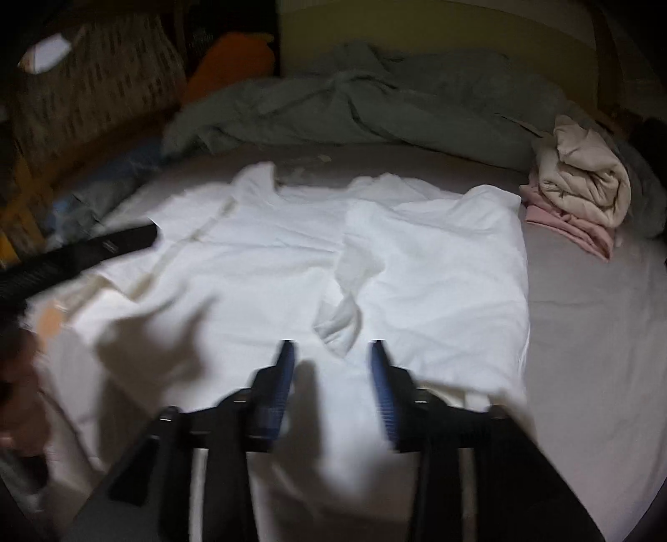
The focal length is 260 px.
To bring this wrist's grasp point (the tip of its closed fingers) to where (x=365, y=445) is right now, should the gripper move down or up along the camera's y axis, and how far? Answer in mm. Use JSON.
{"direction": "down", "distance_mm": 44}

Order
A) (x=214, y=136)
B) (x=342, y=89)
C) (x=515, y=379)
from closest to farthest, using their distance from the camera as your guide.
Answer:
(x=515, y=379), (x=342, y=89), (x=214, y=136)

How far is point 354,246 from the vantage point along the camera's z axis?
0.680ft

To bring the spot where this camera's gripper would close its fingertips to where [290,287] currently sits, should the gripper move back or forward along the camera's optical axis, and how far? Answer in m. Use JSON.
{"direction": "forward", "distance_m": 0.052}

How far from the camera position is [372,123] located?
18.15 inches

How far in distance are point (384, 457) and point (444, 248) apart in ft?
0.478

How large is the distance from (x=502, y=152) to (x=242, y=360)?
0.503 m

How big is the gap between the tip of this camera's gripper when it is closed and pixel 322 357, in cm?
1.7

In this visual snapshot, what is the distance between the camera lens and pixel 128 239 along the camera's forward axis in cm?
11.0

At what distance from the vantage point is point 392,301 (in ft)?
0.532

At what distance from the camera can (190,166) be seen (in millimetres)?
552

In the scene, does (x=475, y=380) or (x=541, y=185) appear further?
(x=541, y=185)

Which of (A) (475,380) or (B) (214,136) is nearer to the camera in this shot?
(A) (475,380)

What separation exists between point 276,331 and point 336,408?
0.207ft

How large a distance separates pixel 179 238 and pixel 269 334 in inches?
7.20

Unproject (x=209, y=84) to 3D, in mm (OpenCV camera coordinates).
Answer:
(-495, -799, 715)

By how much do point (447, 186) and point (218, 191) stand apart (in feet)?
1.095

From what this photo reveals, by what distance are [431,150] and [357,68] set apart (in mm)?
518

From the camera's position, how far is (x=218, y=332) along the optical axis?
16.2 centimetres

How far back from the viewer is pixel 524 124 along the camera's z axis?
355 millimetres

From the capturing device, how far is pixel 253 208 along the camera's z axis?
296 millimetres

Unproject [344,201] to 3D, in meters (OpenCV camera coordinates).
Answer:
(0.014, -0.091, 0.283)

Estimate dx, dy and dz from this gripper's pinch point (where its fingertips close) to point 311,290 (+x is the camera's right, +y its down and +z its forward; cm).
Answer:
(-1.6, -3.0, 4.8)

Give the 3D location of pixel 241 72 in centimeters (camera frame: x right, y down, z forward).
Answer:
(-35.8, -83.0, 71.4)

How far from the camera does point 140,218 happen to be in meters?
0.355

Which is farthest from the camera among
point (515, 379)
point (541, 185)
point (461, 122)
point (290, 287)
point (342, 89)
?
point (342, 89)

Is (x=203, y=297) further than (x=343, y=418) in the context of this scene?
Yes
